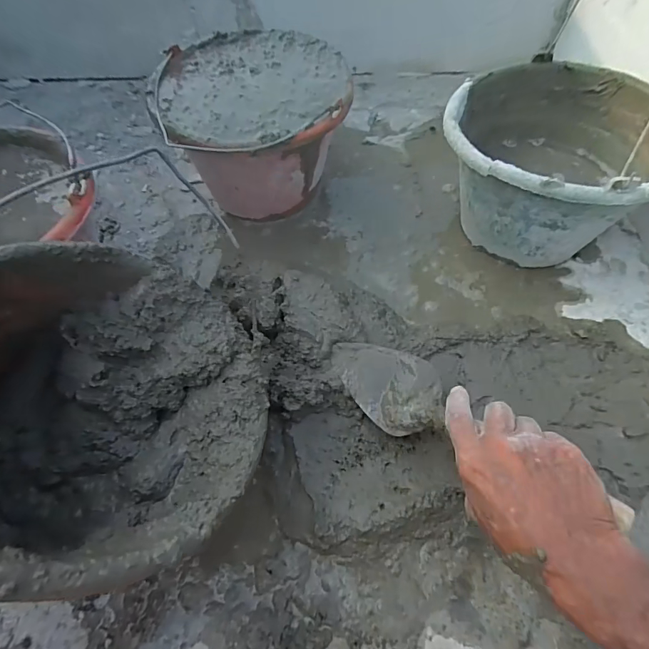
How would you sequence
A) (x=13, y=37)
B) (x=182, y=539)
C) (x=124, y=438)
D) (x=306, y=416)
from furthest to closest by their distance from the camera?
(x=13, y=37), (x=306, y=416), (x=124, y=438), (x=182, y=539)

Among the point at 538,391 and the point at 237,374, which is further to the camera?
the point at 538,391

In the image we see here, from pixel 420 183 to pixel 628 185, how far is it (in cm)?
30.2

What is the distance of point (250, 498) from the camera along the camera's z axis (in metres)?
0.396

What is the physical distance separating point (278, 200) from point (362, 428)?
316 mm

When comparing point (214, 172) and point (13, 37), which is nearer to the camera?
point (214, 172)

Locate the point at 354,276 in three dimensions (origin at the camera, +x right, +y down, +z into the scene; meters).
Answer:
(0.039, -0.062, 0.532)

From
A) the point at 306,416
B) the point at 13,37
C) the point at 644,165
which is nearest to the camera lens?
the point at 306,416

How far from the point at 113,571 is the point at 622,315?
0.569 meters

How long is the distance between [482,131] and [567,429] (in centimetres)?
39.6

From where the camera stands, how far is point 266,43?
55.9 centimetres

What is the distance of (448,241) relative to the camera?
569 millimetres

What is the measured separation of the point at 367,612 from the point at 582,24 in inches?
35.53

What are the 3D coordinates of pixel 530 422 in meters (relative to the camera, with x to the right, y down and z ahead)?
(0.157, 0.075, 0.314)

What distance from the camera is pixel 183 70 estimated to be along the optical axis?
1.735 ft

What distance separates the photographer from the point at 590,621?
227 mm

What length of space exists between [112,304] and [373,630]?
1.140ft

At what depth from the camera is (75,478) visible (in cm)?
32.9

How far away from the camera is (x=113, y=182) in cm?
65.8

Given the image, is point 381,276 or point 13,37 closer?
point 381,276

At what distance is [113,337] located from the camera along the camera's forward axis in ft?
1.128

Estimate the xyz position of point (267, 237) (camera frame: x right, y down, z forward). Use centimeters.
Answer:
(-8.0, -12.3, 57.8)

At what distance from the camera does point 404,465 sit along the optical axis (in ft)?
1.310
